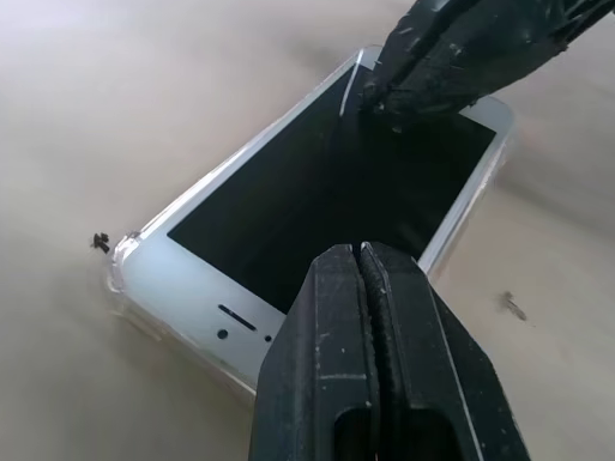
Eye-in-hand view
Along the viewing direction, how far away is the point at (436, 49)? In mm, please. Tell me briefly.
109 millimetres.

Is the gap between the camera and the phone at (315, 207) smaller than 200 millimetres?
Yes.

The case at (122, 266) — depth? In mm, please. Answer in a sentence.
The camera is 97 millimetres from the case at (122, 266).

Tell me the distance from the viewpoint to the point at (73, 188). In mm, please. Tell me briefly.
112 millimetres.

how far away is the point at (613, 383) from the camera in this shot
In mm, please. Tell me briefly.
103 millimetres or so.

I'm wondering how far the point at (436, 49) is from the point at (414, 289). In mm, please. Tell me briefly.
Best guess: 64 millimetres.

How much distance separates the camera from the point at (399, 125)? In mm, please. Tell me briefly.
138 millimetres or so.

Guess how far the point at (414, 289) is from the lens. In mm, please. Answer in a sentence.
Its depth is about 73 millimetres.

